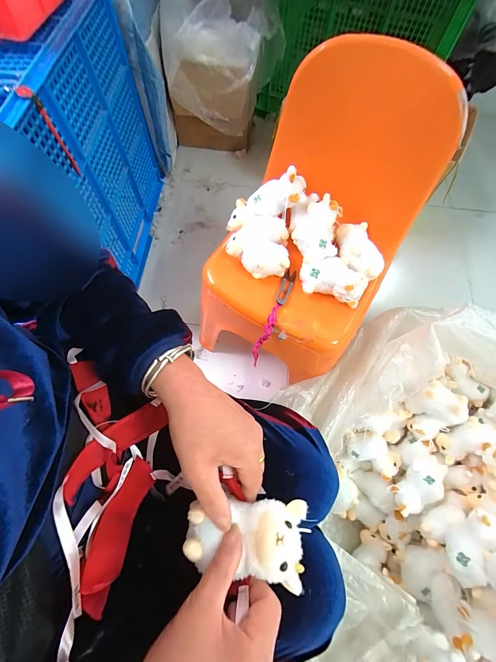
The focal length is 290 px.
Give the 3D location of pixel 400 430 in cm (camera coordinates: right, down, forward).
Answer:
(36.2, 23.5, 68.3)

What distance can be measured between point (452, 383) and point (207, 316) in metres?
0.58

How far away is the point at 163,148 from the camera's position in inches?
35.97

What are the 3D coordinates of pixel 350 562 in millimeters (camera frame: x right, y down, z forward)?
(183, 414, 516)

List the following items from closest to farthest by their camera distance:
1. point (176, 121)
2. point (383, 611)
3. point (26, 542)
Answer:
point (26, 542) < point (383, 611) < point (176, 121)

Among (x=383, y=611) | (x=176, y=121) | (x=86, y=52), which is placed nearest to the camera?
(x=383, y=611)

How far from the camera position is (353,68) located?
48.5cm

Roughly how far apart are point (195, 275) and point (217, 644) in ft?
2.94

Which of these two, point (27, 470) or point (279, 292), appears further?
point (279, 292)

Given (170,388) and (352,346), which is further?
(352,346)

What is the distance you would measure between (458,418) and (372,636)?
40.2 cm

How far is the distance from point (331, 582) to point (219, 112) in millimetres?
1193

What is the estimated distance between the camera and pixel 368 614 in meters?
0.48

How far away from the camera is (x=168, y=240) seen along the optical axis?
0.97m

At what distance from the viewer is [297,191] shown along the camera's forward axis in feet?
1.81

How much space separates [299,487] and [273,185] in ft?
1.73

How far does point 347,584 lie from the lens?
0.49m

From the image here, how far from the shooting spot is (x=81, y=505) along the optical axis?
0.987 ft

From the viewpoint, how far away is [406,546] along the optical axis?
0.60 meters

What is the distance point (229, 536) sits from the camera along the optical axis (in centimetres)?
25.2

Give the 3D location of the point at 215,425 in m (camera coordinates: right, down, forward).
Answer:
(-0.029, 0.084, 0.257)

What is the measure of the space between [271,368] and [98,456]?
21.82 inches

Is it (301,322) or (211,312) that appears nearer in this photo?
(301,322)
